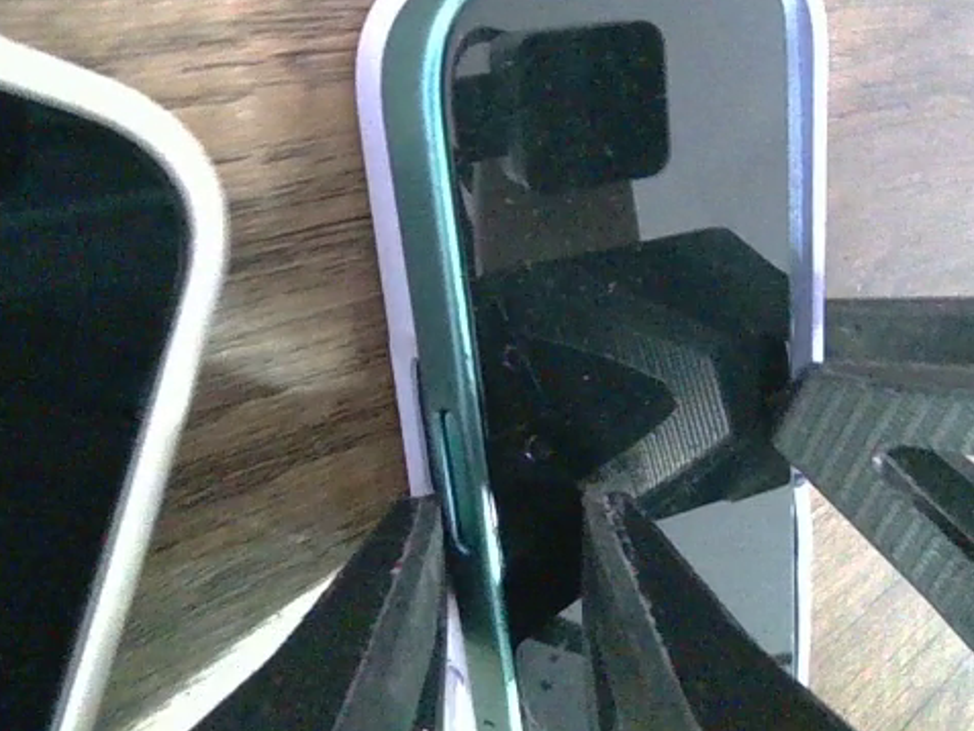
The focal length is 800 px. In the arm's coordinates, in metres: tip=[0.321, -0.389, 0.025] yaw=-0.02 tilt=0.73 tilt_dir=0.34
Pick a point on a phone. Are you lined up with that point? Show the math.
Phone: pixel (593, 115)
Spot straight below the gripper: (508, 537)
Error right in the image ≈ 0.015 m
Error up in the image ≈ 0.049 m
Image right, in the arm's axes = (cos(yaw), sin(yaw)) = (cos(-0.02), sin(-0.02)) = (1.000, -0.020)
Image up, in the arm's axes = (-sin(yaw), cos(yaw)) = (0.020, 1.000)
Move = error right · image right + error up · image up = 0.015 · (1.000, -0.020) + 0.049 · (0.020, 1.000) = (0.016, 0.049) m
New position = tip + move = (0.321, -0.389) + (0.016, 0.049) = (0.337, -0.340) m
Length of the move = √(0.016² + 0.049²) = 0.052 m
Lined up (within 0.02 m)? 0.052 ≥ 0.02, so no
